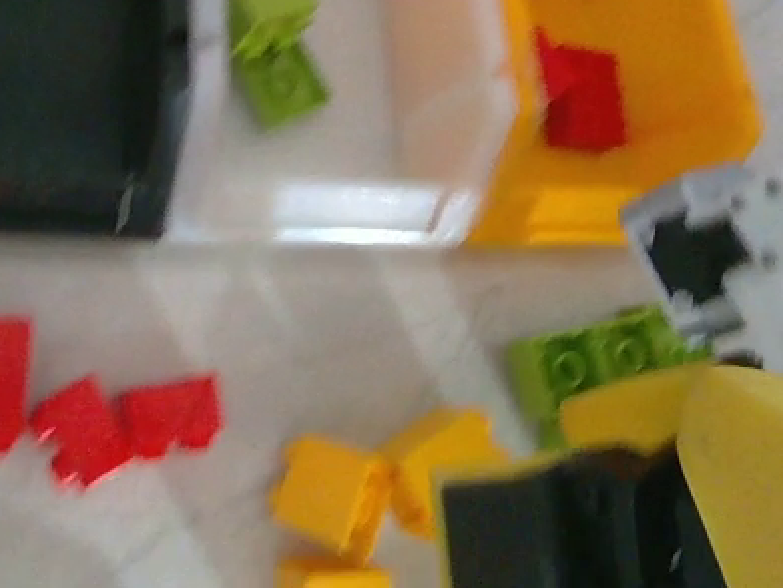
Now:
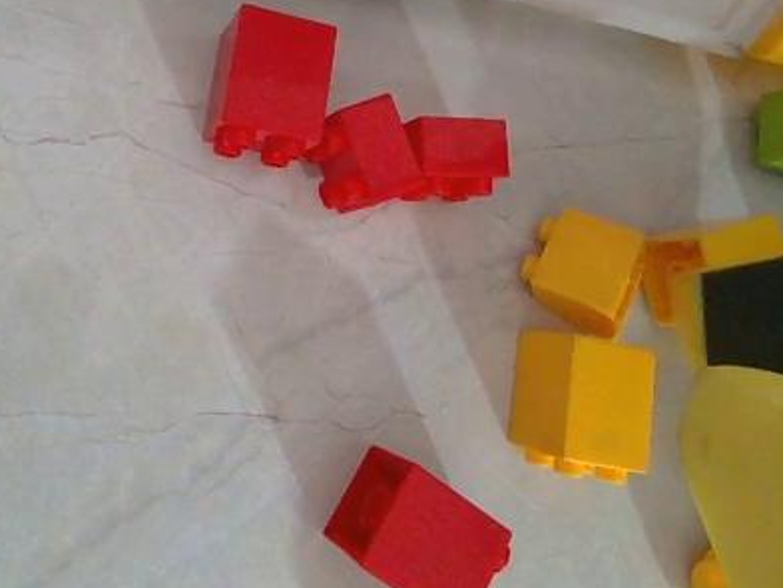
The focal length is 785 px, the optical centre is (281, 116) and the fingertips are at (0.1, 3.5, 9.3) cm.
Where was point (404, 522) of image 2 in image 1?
out of view
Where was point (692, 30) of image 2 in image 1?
[405, 237]
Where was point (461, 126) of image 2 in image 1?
[167, 391]
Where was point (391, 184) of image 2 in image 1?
[104, 460]
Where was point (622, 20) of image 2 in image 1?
[334, 242]
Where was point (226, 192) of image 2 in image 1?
out of view
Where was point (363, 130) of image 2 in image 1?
[67, 415]
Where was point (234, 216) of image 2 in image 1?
out of view
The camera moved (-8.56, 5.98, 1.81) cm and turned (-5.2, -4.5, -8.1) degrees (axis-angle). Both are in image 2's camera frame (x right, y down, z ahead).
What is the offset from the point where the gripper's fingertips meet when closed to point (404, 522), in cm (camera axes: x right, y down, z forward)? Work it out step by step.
Match in image 1: out of view, so can't triangulate
Depth ≈ 22.1 cm
Right of the camera ≈ 3.5 cm
Down from the camera ≈ 11.6 cm
From the fingertips = (right, down, depth) − fingertips = (3.5, 11.6, 22.1) − (0.1, 3.5, 9.3) = (3.4, 8.1, 12.8) cm
Would the fingertips close on that exact spot? no
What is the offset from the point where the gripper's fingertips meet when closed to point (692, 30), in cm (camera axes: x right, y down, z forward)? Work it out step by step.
Match in image 1: (405, 237)
Lens distortion: small
Without the rotation = (405, 237) rotated by (5.2, 4.5, 8.1) degrees = (454, 187)
Disparity in x = 454 − 692 = -238 px
Pixels from centre = 454 − 281 = 173 px
Depth = (focal length × move right − pixels from centre × move ahead) ÷ disparity = (785 × (-8.56) − 173 × 1.81) ÷ (-238) = (-6719.6 − 313.13) ÷ (-238) = -7032.73 ÷ (-238) = 29.5 cm
Right of the camera ≈ 15.6 cm
Down from the camera ≈ -3.2 cm
From the fingertips = (right, down, depth) − fingertips = (15.6, -3.2, 29.5) − (0.1, 3.5, 9.3) = (15.5, -6.7, 20.2) cm
Would the fingertips close on that exact spot? no
